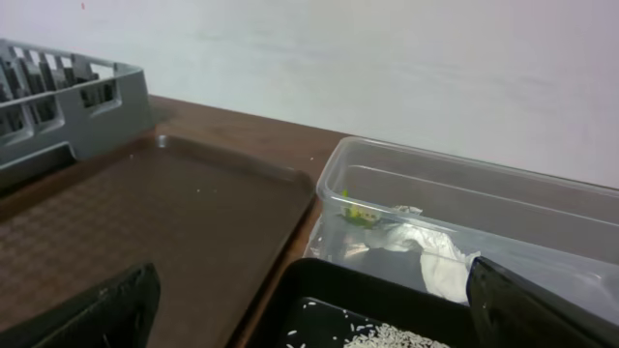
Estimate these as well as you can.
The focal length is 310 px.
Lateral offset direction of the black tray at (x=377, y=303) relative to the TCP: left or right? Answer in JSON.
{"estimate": "right"}
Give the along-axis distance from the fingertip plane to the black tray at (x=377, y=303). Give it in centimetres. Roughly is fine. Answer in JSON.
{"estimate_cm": 12}
